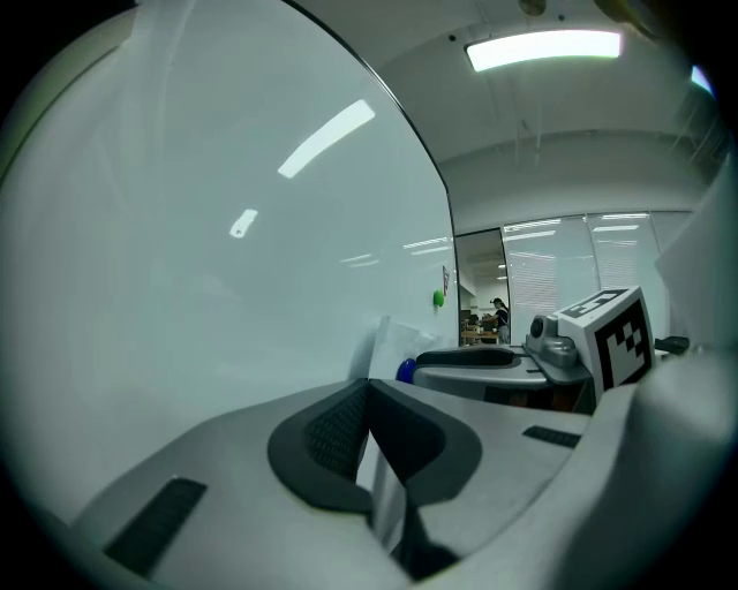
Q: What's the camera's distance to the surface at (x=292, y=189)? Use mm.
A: 76 millimeters
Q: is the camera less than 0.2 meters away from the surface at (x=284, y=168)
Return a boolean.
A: True
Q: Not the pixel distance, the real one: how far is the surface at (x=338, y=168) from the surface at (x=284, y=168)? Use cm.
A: 4.4 centimeters
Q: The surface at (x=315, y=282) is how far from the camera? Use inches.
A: 3.4 inches
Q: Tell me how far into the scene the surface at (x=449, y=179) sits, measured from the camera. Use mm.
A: 2304 millimeters
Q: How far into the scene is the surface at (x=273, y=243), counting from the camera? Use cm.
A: 7.0 centimeters
